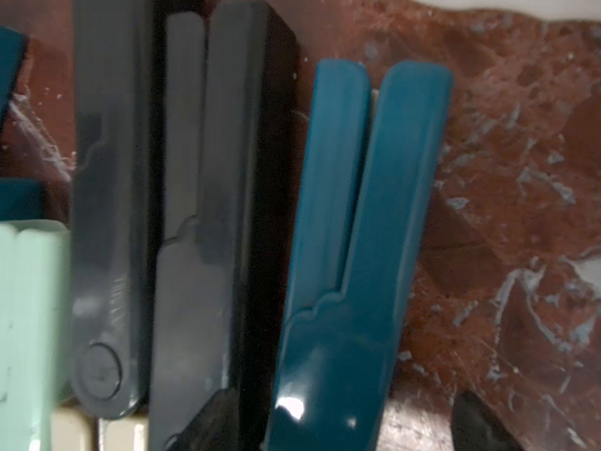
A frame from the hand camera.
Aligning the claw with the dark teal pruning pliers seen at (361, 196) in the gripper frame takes 0.5 centimetres right and 5.0 centimetres up.
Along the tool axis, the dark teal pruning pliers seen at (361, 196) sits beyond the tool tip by 1.8 centimetres.
